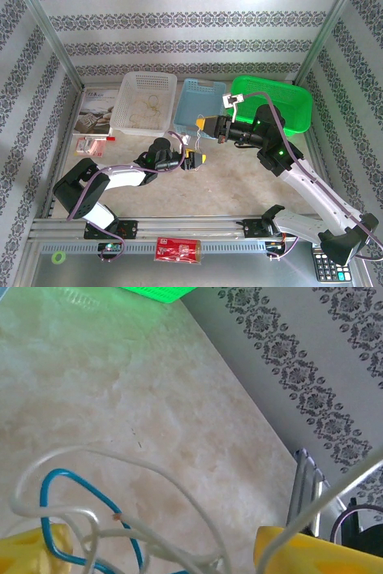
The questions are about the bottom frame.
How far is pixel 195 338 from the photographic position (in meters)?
0.523

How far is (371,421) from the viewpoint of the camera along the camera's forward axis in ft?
1.981

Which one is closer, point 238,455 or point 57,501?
point 57,501

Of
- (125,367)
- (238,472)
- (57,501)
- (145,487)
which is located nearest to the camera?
(57,501)

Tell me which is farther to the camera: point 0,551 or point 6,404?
point 6,404

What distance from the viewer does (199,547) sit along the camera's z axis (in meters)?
0.298

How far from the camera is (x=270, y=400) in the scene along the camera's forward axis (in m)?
0.654

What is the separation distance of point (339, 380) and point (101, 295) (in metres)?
0.441

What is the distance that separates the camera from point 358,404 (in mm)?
600

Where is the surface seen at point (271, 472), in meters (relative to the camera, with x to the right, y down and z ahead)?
(0.120, 0.064, 0.497)

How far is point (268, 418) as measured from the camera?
0.668 metres

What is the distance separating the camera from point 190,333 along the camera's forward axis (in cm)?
51.8

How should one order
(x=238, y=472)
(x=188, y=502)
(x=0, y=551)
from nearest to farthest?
(x=0, y=551) < (x=188, y=502) < (x=238, y=472)

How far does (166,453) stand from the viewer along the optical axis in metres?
0.327

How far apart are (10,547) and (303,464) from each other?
0.612 meters

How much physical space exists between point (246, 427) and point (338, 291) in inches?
10.90

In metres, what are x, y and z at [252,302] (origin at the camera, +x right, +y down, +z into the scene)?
(0.111, -0.236, 0.596)

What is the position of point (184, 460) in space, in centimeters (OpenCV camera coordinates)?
(-0.8, 3.3, 34.4)

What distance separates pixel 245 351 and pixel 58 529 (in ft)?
1.954

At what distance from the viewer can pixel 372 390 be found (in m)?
0.584

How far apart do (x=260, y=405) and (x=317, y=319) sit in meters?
0.186

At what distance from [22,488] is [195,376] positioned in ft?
1.009
